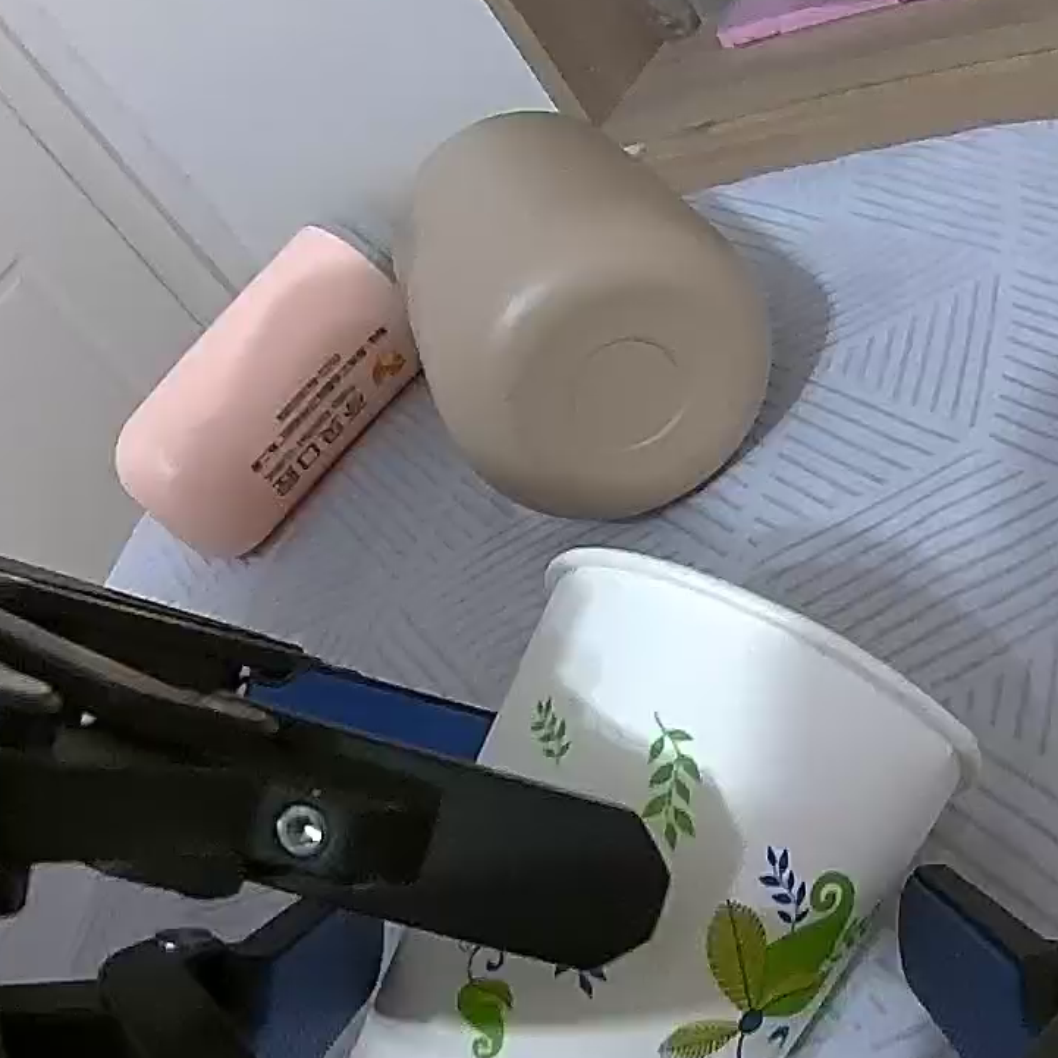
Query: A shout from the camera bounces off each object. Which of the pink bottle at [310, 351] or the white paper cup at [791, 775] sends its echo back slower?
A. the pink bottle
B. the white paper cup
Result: A. the pink bottle
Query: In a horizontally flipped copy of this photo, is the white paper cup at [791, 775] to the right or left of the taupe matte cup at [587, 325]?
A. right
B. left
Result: B. left
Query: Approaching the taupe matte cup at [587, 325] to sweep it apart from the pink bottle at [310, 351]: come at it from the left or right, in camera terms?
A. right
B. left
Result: B. left
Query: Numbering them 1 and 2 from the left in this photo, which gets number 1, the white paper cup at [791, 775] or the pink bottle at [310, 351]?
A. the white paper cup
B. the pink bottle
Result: B. the pink bottle
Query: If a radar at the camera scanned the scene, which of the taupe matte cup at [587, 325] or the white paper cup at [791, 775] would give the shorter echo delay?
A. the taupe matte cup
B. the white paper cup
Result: B. the white paper cup
